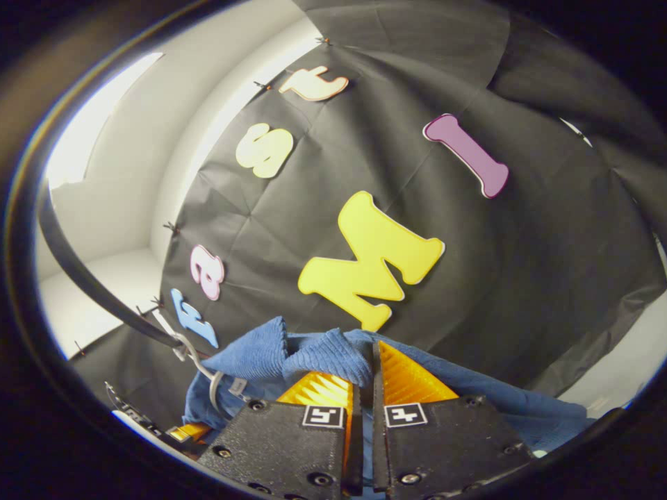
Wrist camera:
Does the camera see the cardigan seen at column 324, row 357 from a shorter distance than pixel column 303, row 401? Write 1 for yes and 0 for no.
0

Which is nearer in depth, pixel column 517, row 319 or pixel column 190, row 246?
pixel column 517, row 319

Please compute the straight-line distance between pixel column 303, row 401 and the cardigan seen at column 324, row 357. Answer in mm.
37mm

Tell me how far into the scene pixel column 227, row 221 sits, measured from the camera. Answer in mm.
761mm

